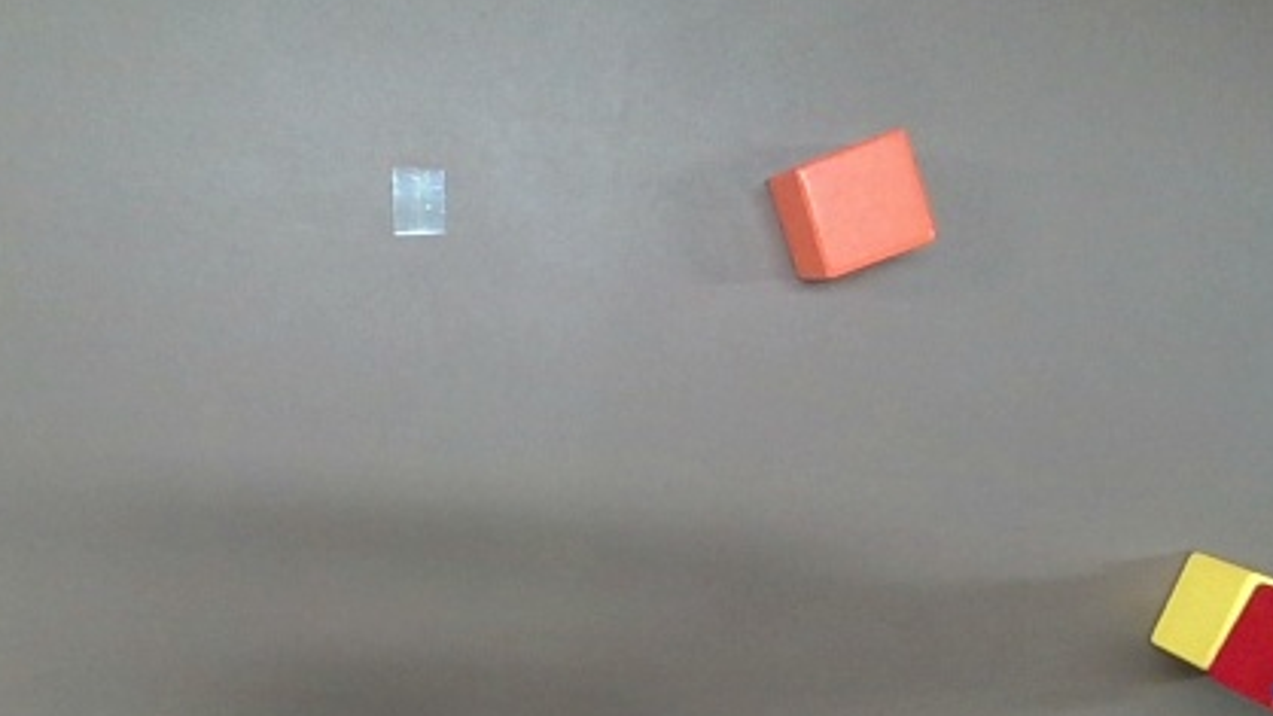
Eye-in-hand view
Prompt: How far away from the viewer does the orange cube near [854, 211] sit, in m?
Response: 0.500 m or so.

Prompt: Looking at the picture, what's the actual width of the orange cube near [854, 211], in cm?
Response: I'd estimate 5.8 cm.

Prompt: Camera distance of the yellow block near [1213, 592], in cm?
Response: 54.6 cm or so.

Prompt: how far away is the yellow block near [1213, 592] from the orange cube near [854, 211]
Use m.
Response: Estimated: 0.251 m.

